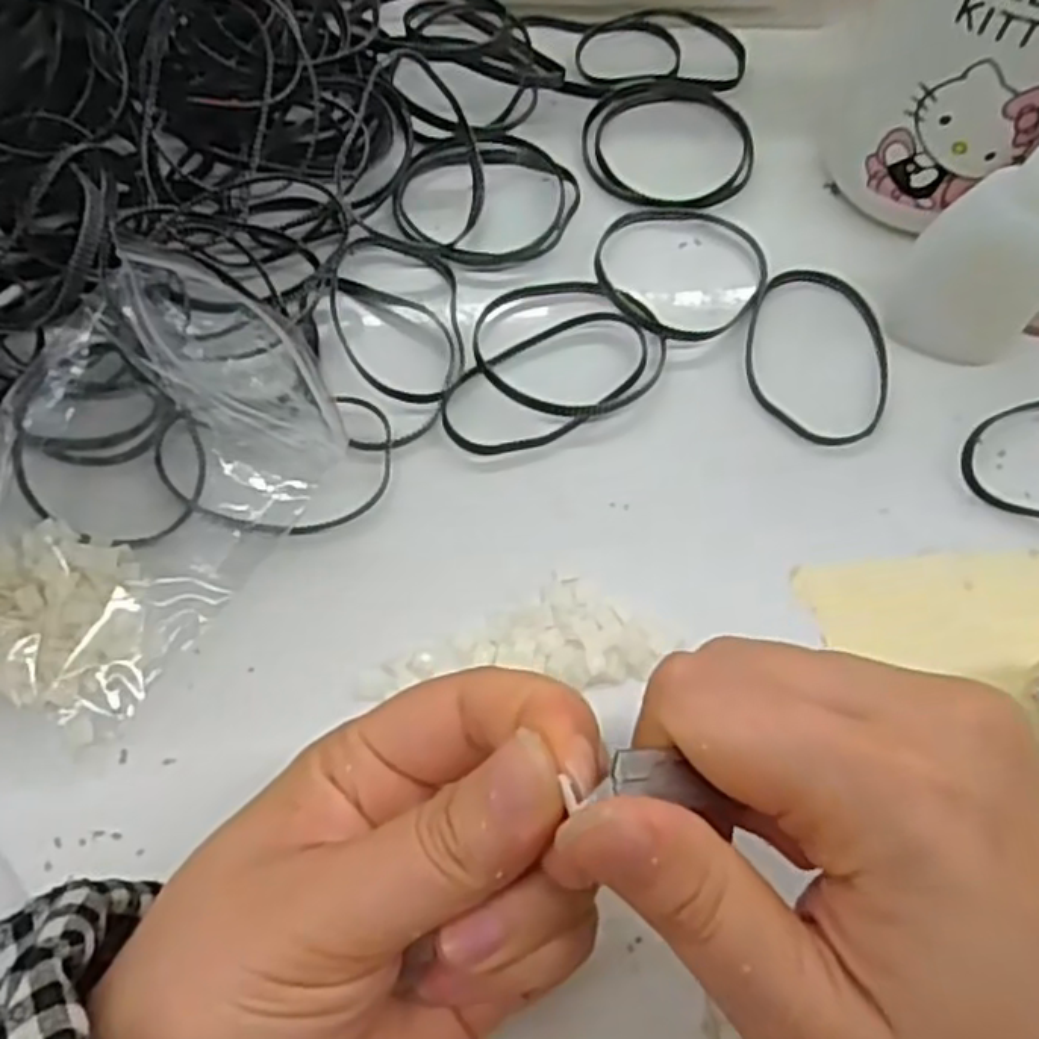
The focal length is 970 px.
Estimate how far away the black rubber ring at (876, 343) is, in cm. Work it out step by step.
Endpoints: (815, 270), (816, 445)
Actual span ≈ 5.9 cm
Span in the image = sqrt((816 - 815)^2 + (445 - 270)^2) = 175 px
Depth = focal length * actual span / span in the image = 970 * 5.9 / 175 = 32.7 cm
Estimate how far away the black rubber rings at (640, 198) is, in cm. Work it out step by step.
Endpoints: (580, 144), (753, 144)
Actual span ≈ 6.5 cm
Span in the image = 753 - 580 = 173 px
Depth = focal length * actual span / span in the image = 970 * 6.5 / 173 = 36.4 cm
